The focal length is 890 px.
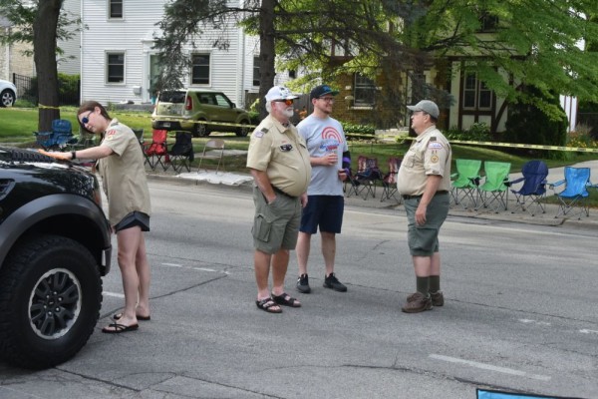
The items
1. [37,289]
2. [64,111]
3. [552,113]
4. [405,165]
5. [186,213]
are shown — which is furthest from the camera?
[64,111]

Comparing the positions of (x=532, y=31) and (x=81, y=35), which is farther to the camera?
(x=81, y=35)

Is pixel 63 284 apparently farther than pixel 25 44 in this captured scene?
No

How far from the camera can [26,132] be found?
87.4 ft

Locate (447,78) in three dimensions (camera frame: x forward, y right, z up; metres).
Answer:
(27.33, 4.54, 3.71)

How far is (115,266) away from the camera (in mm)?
9102

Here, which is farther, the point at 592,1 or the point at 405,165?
the point at 592,1

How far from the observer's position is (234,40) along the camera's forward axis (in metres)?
38.2

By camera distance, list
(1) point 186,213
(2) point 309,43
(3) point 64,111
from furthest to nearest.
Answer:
(3) point 64,111 → (2) point 309,43 → (1) point 186,213

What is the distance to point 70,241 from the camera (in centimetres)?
581

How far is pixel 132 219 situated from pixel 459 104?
26823mm

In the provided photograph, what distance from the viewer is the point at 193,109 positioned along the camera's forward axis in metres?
30.3

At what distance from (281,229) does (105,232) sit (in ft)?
5.52

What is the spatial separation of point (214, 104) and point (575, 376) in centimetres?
2638

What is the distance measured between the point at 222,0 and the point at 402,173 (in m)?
13.4

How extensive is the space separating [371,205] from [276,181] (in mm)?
9371

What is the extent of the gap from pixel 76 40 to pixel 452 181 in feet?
108

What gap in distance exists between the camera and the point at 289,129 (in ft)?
24.3

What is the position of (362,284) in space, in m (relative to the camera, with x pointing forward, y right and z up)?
(8.80, 0.63, -0.84)

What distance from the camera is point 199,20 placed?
66.1 ft

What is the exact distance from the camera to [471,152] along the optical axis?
2683 cm

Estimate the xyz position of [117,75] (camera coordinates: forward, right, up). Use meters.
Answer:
(41.19, -8.41, 5.73)

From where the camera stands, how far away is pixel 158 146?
65.5ft
